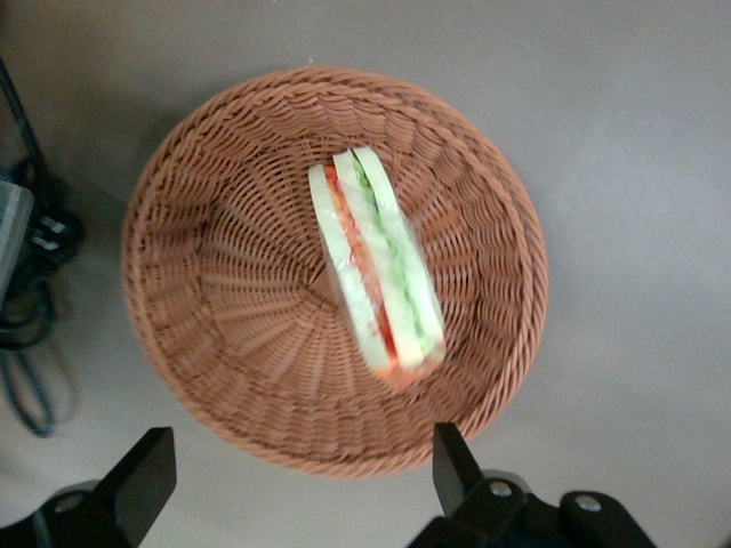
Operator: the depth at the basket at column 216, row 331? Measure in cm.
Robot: 36.7
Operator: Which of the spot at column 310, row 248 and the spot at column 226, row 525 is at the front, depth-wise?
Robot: spot at column 310, row 248
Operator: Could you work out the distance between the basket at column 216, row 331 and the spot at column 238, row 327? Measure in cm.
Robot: 2.1
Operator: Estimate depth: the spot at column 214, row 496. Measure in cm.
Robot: 44.0
